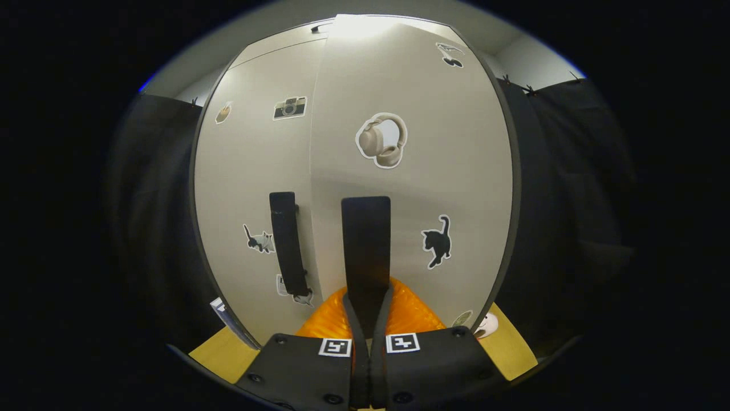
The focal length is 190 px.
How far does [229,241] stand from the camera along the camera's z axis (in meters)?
0.18

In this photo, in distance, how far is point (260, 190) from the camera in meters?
0.17

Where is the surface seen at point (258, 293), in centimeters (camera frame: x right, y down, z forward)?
(-14.3, 12.5, 18.8)

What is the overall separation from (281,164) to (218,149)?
10.3 cm

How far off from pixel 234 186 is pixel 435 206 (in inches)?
8.98

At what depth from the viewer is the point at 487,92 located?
0.15 m

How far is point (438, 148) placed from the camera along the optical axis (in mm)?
163

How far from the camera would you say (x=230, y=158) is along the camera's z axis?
0.552 ft

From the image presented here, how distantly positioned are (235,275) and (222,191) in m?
0.13

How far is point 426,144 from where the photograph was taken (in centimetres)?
16.2

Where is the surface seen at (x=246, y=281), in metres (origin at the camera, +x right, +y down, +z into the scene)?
(-0.159, 0.107, 0.187)

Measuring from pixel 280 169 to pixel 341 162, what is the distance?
0.224 ft

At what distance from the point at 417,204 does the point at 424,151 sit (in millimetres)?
59

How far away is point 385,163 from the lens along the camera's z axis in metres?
0.16

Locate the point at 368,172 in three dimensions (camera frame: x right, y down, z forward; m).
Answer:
(0.002, -0.038, 0.159)

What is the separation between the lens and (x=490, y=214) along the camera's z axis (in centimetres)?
17.4

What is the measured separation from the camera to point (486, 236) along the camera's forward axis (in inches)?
6.99

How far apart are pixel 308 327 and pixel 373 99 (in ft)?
0.70
